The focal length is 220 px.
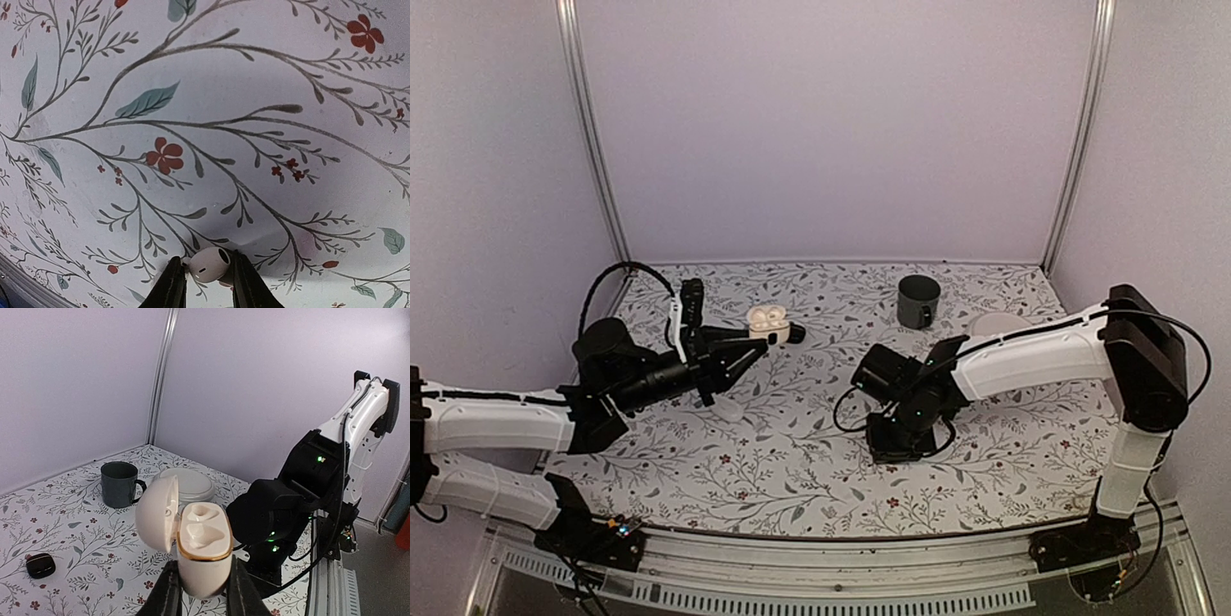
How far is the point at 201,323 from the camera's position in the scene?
2.447 feet

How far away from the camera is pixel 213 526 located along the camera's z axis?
84 millimetres

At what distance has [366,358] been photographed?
20.71 inches

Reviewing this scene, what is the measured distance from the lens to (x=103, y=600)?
0.885ft

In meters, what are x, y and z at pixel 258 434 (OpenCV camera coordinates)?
(0.199, -0.087, 0.765)

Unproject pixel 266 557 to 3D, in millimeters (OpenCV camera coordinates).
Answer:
(87, 134, 271)

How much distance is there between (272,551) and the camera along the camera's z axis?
0.266 metres

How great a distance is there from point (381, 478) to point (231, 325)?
30.79 inches

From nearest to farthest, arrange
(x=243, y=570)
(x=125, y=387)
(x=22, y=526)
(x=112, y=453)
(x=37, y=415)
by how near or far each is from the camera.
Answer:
(x=243, y=570) < (x=22, y=526) < (x=37, y=415) < (x=125, y=387) < (x=112, y=453)

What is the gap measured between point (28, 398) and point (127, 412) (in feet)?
1.326

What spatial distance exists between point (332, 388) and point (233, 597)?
0.741 metres

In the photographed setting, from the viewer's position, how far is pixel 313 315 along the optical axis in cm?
56.5

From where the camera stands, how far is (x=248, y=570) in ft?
0.877

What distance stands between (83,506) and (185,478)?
0.999ft

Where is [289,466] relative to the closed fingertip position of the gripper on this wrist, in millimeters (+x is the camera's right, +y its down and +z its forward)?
(114, -42, 179)

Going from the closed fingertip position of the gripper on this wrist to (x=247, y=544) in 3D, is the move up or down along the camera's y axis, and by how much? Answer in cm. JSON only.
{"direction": "down", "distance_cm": 3.8}

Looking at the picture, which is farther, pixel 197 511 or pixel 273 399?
pixel 273 399

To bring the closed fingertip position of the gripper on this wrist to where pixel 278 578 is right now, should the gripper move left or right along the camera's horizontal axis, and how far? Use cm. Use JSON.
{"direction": "right", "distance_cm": 10.6}

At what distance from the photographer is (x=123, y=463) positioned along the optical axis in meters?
0.529

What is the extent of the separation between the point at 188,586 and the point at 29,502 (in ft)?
1.761

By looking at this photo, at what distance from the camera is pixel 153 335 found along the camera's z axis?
750 mm

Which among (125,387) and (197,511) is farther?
(125,387)

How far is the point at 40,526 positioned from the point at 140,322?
713 mm

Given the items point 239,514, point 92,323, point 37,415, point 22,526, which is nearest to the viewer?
point 239,514

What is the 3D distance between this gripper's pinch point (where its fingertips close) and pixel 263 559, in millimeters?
217

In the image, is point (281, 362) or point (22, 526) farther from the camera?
point (281, 362)

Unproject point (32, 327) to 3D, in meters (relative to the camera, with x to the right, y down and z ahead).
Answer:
(-0.412, -0.318, 0.347)
